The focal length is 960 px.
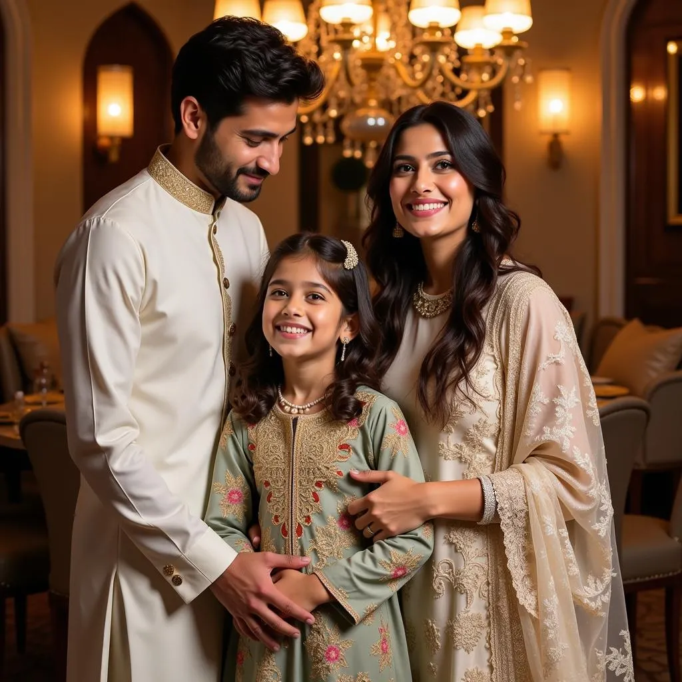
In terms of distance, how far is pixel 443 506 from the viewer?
177 cm

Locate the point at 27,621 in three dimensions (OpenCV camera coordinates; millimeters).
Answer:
(-1361, 1219, 4156)

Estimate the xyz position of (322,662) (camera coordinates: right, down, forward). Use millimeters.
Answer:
(-35, 589, 1753)

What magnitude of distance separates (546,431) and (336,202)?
18.3 ft

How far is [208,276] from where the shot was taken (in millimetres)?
1905

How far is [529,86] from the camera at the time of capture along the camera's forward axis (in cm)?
648

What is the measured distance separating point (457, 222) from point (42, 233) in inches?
177

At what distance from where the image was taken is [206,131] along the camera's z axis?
184 cm

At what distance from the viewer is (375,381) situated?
6.33ft

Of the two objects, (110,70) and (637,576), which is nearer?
(637,576)

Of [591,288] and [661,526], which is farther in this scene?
[591,288]

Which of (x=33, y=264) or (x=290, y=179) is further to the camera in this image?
(x=290, y=179)

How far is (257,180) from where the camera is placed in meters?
1.86

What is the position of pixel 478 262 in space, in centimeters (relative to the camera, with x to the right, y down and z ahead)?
(28, -16, 196)

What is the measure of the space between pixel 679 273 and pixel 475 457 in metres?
4.44

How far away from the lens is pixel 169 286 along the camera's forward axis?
5.91ft

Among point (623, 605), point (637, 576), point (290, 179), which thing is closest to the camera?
point (623, 605)

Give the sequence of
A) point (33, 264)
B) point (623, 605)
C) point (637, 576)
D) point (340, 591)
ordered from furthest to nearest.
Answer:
point (33, 264)
point (637, 576)
point (623, 605)
point (340, 591)

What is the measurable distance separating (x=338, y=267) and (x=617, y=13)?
15.9 ft

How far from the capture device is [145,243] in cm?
177

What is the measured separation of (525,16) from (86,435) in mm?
3402

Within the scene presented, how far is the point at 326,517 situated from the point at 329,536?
0.04 metres

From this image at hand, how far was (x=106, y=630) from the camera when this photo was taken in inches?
70.0
